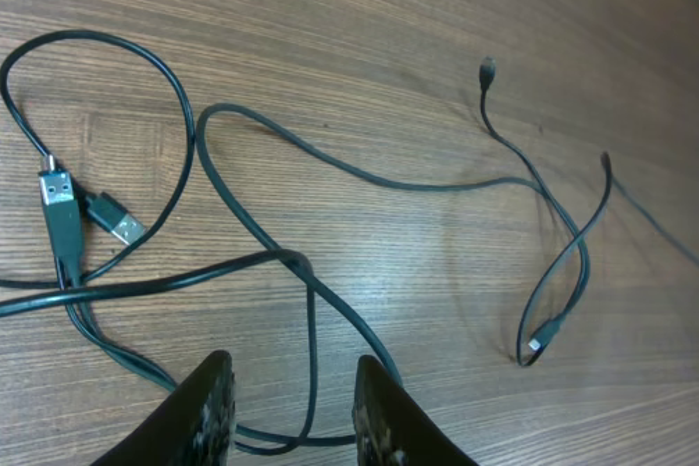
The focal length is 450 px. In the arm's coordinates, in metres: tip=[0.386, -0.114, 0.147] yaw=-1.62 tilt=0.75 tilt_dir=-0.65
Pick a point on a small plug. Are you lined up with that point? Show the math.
Small plug: pixel (488, 64)
Where the gripper would land if it went straight down: (154, 318)
Offset right in the image ≈ 0.263 m
Offset up in the image ≈ 0.204 m
Image right, in the arm's axes = (cos(yaw), sin(yaw)) = (cos(-1.62), sin(-1.62)) = (-0.049, -0.999)
Image up, in the arm's axes = (-sin(yaw), cos(yaw)) = (0.999, -0.049)
Move = offset right · image right + offset up · image up = 0.263 · (-0.049, -0.999) + 0.204 · (0.999, -0.049) = (0.191, -0.273) m
Goal = tip + move = (0.386, -0.114) + (0.191, -0.273) = (0.577, -0.387) m
Distance to move = √(0.191² + (-0.273)²) = 0.333 m
Lined up (within 0.02 m)? 0.333 ≥ 0.02, so no
